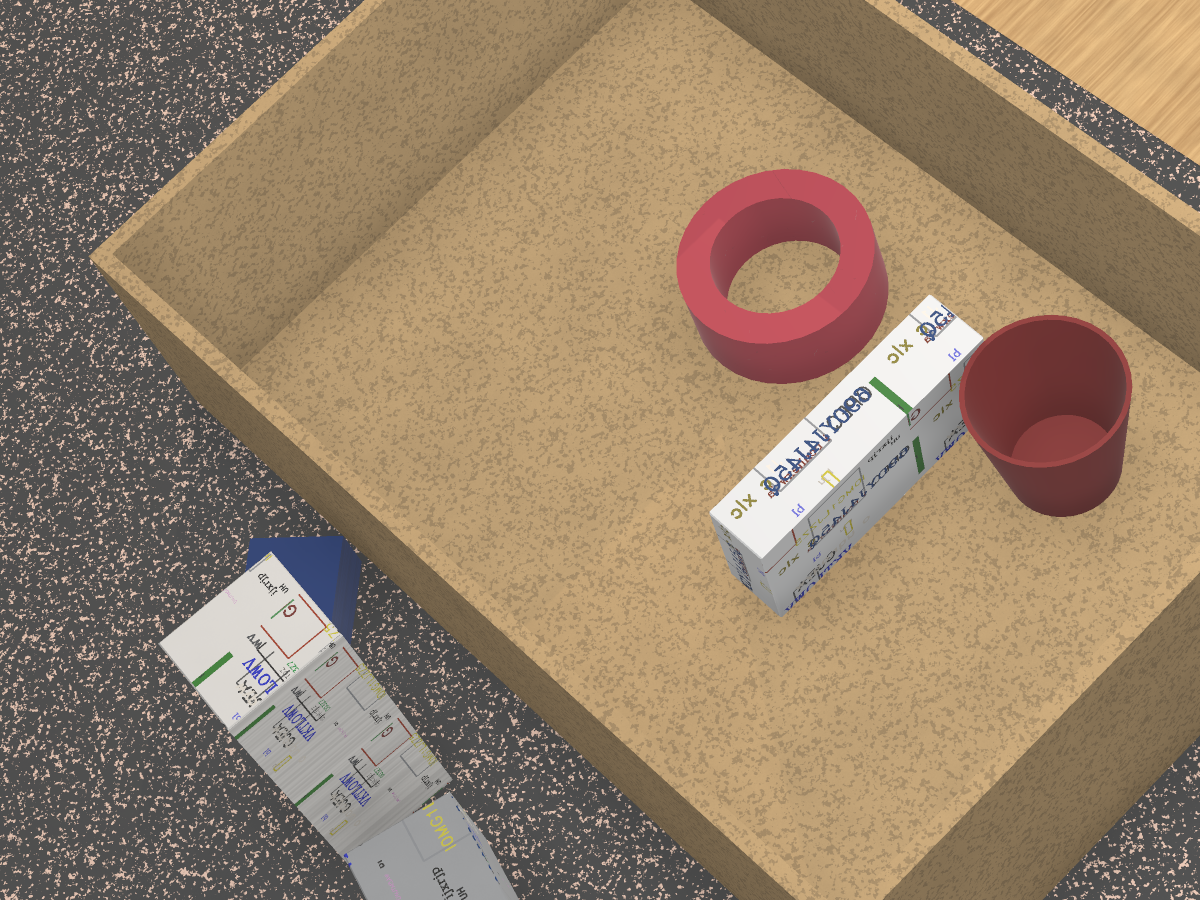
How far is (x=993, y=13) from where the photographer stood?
2.85m

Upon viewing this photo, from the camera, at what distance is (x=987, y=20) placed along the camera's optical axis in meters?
2.85

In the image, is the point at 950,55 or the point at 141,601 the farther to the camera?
the point at 141,601

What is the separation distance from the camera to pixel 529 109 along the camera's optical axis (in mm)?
1982

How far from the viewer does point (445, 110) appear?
6.349ft

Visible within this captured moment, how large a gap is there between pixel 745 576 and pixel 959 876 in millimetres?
261

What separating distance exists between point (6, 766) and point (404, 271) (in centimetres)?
37.8

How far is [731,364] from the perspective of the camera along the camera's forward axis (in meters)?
1.85

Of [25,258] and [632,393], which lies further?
[25,258]

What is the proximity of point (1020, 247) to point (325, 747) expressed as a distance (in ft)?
1.65

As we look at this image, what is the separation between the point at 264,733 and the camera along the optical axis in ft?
5.36

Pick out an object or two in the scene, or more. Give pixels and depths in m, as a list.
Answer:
- box [305, 706]: 1.640 m
- cup [1050, 411]: 1.789 m

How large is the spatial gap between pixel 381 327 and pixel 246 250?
0.334ft

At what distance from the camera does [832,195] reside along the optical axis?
6.046 ft

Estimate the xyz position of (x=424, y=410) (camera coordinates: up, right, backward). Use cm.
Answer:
(2.3, -10.4, -190.0)

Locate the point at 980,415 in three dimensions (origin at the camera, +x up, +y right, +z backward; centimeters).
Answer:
(1.9, 20.6, -174.1)

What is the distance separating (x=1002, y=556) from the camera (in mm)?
1766
